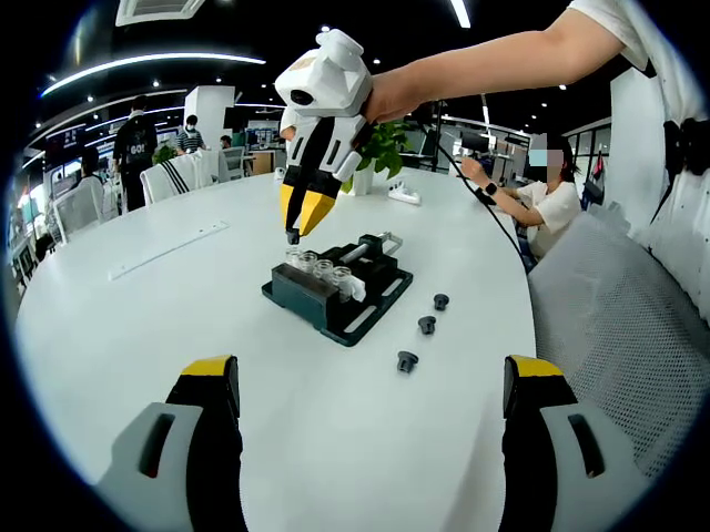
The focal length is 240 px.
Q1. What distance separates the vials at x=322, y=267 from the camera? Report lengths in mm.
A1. 229 mm

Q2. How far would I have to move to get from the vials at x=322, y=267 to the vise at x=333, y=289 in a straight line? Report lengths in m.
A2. 0.032 m

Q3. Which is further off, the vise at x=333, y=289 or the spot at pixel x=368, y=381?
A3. the vise at x=333, y=289

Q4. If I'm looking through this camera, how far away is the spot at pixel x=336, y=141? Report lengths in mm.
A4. 201 mm

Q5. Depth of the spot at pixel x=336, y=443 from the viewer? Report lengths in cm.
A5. 12.1 cm

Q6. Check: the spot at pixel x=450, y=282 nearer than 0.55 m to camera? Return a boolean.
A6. true

